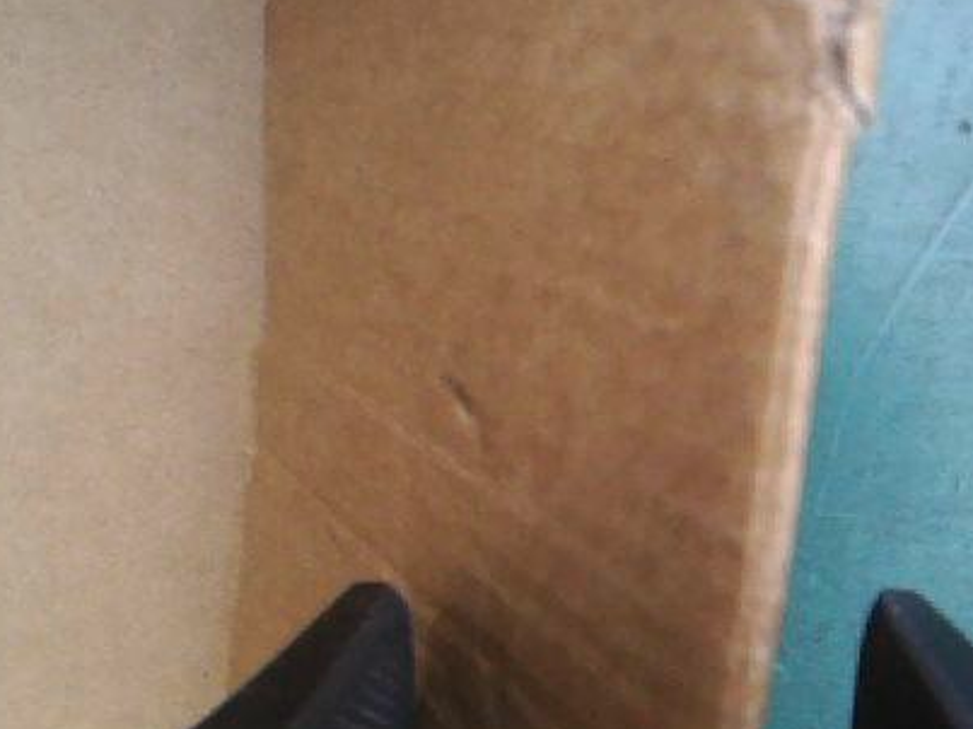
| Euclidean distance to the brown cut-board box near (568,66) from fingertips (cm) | 6.1 |
